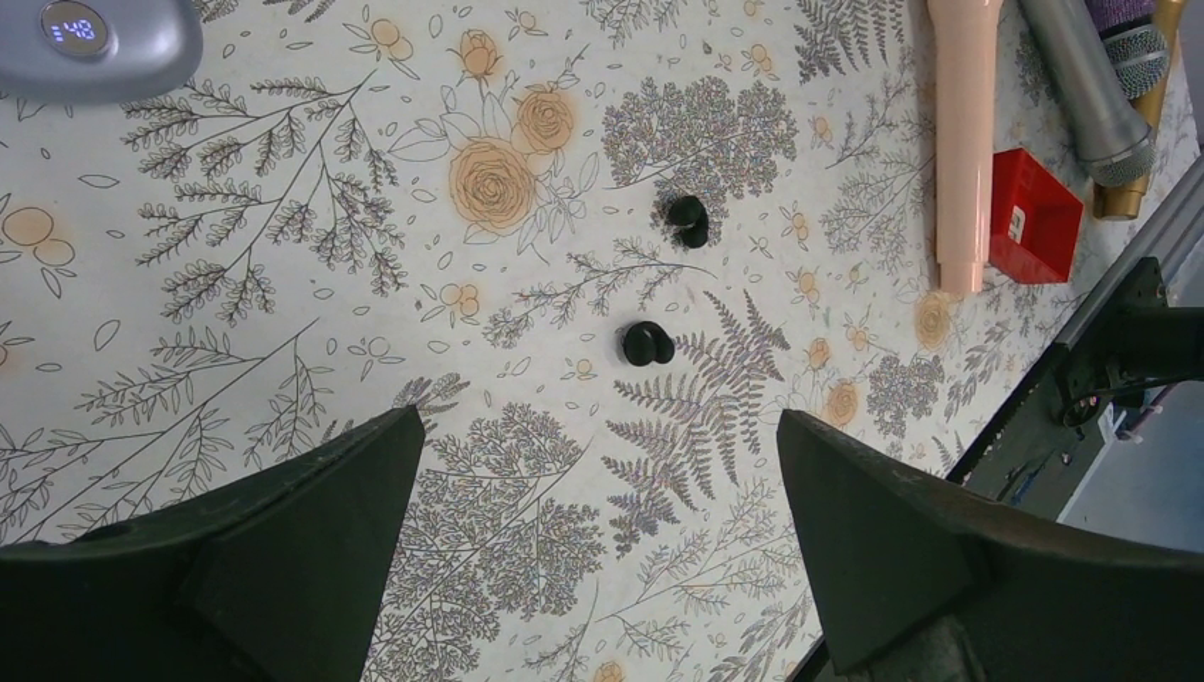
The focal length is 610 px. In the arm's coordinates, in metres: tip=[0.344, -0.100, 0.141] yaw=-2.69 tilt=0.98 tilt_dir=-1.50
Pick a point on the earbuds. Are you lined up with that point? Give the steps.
Earbuds: pixel (646, 343)
Spot straight below the gripper: (453, 391)
Offset right in the picture ~ 0.092 m
Offset up in the picture ~ 0.021 m
Picture right, in the arm's axes = (cos(yaw), sin(yaw)) = (cos(-2.69), sin(-2.69)) = (-0.900, -0.436)
Picture up, in the arm's axes = (-sin(yaw), cos(yaw)) = (0.436, -0.900)
Move = offset right * picture right + offset up * picture up = 0.092 * (-0.900, -0.436) + 0.021 * (0.436, -0.900) = (-0.074, -0.059) m
New position = tip + move = (0.344, -0.100) + (-0.074, -0.059) = (0.270, -0.159) m
Length of the move = sqrt((-0.074)**2 + (-0.059)**2) = 0.095 m
Lined up (within 0.02 m)? 0.095 >= 0.02, so no
